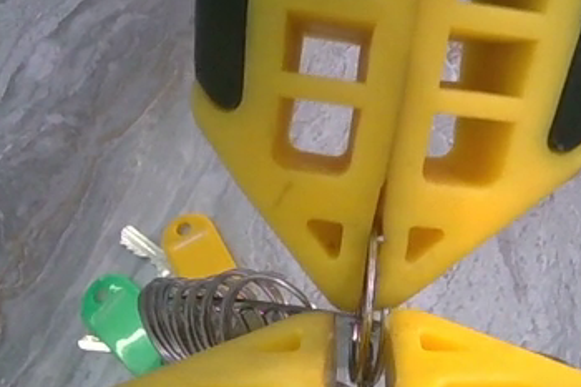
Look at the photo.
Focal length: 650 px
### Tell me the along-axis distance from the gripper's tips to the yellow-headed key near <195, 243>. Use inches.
5 in

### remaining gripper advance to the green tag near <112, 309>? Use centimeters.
11 cm

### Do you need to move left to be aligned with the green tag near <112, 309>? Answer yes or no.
yes

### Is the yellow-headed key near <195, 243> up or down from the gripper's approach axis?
down

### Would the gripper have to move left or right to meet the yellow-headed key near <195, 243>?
left

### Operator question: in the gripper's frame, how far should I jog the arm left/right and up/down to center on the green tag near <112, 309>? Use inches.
3 in to the left, then 4 in down

